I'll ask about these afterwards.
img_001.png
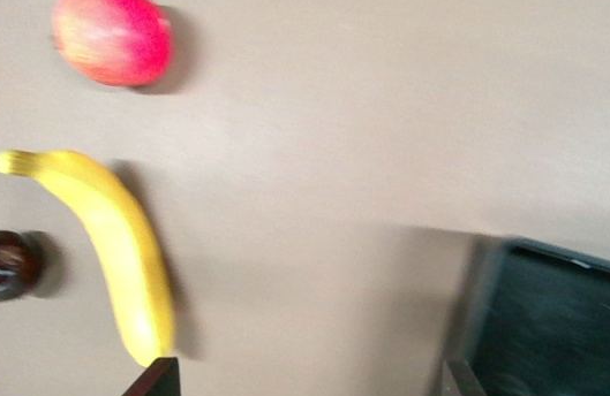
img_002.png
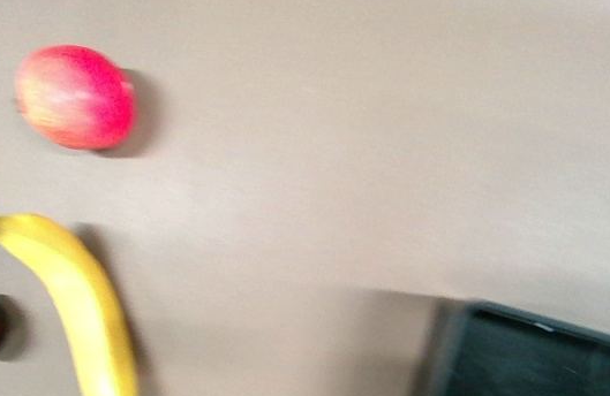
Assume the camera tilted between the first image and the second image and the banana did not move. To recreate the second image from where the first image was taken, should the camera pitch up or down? Up
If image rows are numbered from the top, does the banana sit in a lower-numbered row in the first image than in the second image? Yes
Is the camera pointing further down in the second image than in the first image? No
